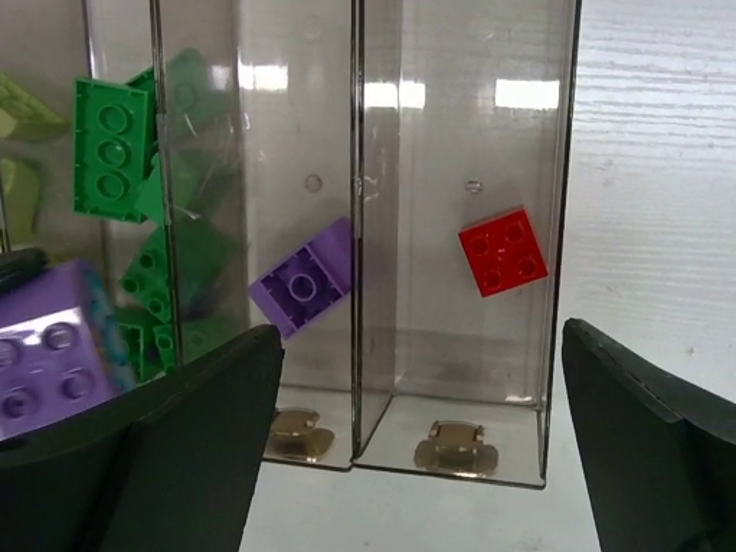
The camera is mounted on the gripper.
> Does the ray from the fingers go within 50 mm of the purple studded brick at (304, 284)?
no
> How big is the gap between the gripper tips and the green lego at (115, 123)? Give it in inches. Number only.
8.1
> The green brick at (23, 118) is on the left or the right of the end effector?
left
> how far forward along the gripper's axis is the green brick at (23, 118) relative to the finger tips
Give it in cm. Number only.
14.4
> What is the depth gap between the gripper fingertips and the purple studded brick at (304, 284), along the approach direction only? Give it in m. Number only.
0.083
